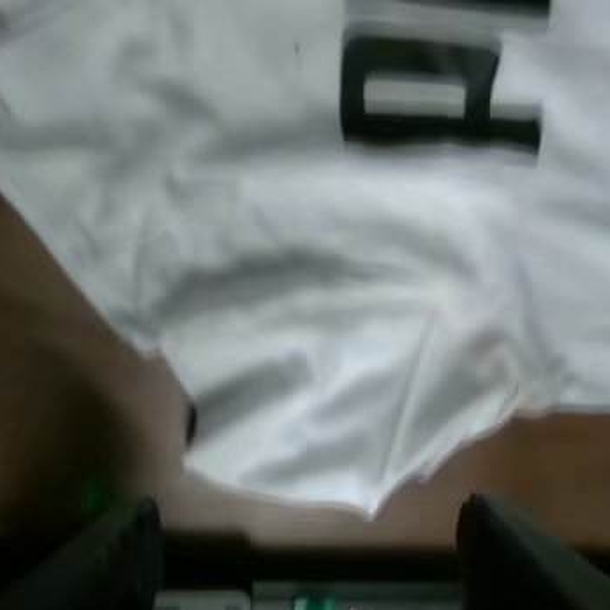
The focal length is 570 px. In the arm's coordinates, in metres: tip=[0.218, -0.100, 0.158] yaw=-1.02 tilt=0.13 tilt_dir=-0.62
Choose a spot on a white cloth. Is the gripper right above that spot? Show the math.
White cloth: at (383, 297)
Where the gripper would land: (262, 242)
Error right in the image ~ 0.054 m
Error up in the image ~ -0.026 m
Image right, in the arm's axes = (cos(yaw), sin(yaw)) = (cos(-1.02), sin(-1.02)) = (0.523, -0.852)
Image up, in the arm's axes = (-sin(yaw), cos(yaw)) = (0.852, 0.523)
Move = error right * image right + error up * image up = 0.054 * (0.523, -0.852) + (-0.026) * (0.852, 0.523) = (0.006, -0.060) m
Goal = tip + move = (0.218, -0.100) + (0.006, -0.060) = (0.224, -0.160) m
Distance to move = sqrt(0.006**2 + (-0.060)**2) = 0.060 m
Lined up (within 0.02 m)? 0.060 >= 0.02, so no
